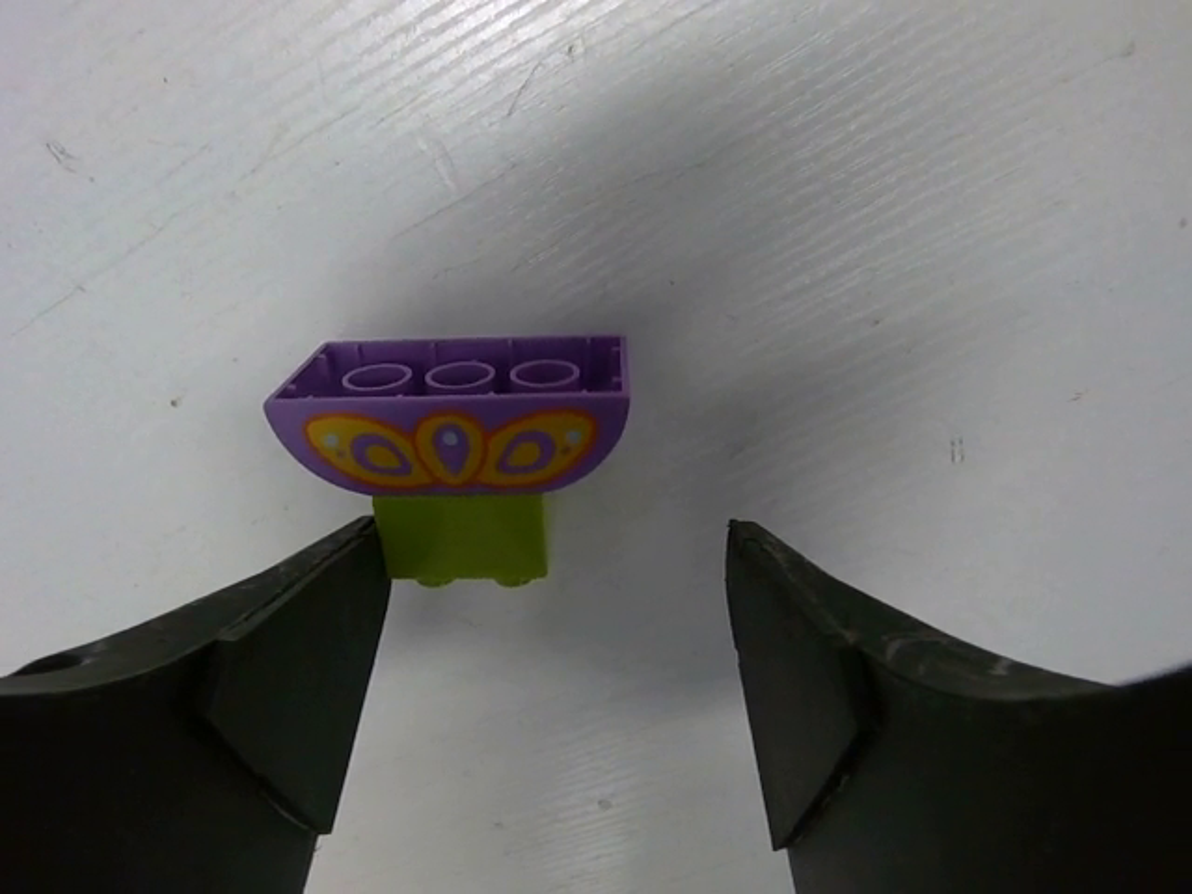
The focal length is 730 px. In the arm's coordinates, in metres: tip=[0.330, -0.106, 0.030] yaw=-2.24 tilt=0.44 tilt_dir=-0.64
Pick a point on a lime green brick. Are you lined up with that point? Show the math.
Lime green brick: pixel (440, 541)
Spot straight below the gripper: (555, 536)
Error right in the picture ~ -0.022 m
Error up in the picture ~ 0.002 m
Picture right, in the arm's axes = (cos(yaw), sin(yaw)) = (cos(-2.24), sin(-2.24)) = (-0.620, -0.784)
Picture up, in the arm's axes = (-sin(yaw), cos(yaw)) = (0.784, -0.620)
Move = error right * picture right + error up * picture up = -0.022 * (-0.620, -0.784) + 0.002 * (0.784, -0.620) = (0.015, 0.016) m
Goal = tip + move = (0.330, -0.106) + (0.015, 0.016) = (0.345, -0.090) m
Distance to move = sqrt(0.015**2 + 0.016**2) = 0.022 m
Lined up (within 0.02 m)? 0.022 >= 0.02, so no
